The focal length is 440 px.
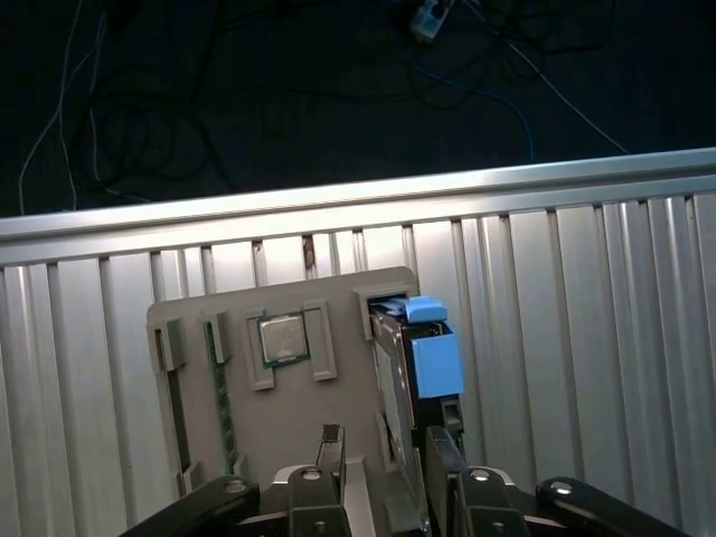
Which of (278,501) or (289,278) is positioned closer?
(278,501)

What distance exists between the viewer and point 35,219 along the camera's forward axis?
1.108 feet

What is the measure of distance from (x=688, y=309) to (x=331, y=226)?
0.995 ft

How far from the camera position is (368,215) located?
35.2 centimetres

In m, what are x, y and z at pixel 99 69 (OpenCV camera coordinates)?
(-0.675, -0.533, 1.140)

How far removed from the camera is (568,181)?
0.36 metres

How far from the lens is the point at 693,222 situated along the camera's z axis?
0.37 metres

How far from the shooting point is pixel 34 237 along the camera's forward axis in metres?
0.34

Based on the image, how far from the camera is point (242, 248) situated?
346 mm

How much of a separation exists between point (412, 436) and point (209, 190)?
1.08m

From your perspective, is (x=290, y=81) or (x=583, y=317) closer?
(x=583, y=317)

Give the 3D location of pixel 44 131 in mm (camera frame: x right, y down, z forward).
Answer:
(-819, -373, 1141)

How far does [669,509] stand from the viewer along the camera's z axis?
360 mm

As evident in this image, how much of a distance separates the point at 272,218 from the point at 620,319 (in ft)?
0.97

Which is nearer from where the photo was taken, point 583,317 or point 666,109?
point 583,317

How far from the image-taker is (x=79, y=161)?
1142 millimetres

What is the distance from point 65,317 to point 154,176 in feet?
2.98

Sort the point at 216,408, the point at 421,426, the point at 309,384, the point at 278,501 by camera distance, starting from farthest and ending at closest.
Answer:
the point at 309,384 > the point at 216,408 > the point at 421,426 > the point at 278,501

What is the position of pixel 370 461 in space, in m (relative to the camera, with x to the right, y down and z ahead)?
(0.010, 0.144, 0.340)

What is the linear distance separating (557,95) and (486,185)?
1.02 m

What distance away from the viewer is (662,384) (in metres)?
0.36

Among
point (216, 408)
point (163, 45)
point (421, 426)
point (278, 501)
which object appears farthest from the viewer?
point (163, 45)

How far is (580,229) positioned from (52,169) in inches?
50.23
